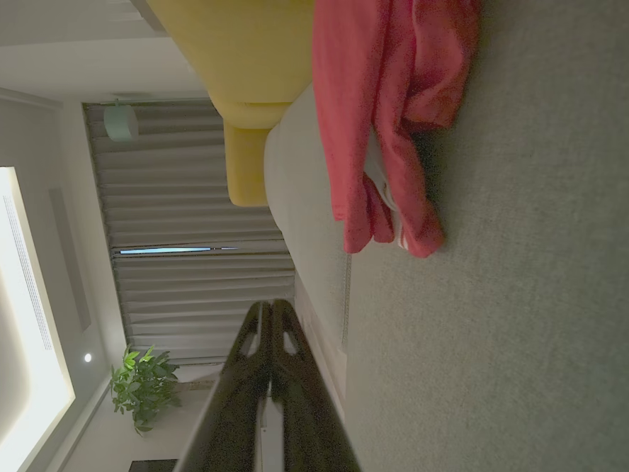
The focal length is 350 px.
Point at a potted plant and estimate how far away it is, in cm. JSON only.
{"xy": [142, 380], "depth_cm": 335.0}
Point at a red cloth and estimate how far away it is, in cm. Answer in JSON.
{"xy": [391, 45], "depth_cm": 16.8}
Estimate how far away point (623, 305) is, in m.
0.105
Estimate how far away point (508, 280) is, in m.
0.150
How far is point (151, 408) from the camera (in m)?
3.392
